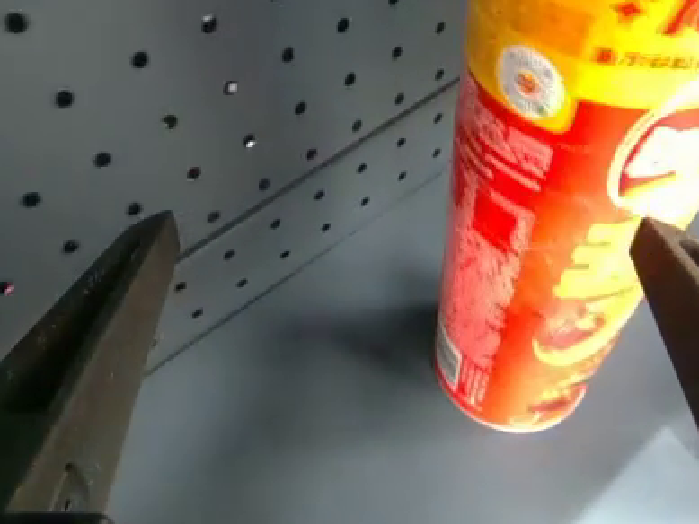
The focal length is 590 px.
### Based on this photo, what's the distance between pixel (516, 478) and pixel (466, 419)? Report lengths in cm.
approx. 3.1 centimeters

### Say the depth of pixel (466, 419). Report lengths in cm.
approx. 25.6 centimeters

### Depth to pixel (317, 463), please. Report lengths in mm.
approx. 251 millimeters

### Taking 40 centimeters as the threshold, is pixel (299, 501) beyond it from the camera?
no

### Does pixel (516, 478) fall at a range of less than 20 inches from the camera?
yes

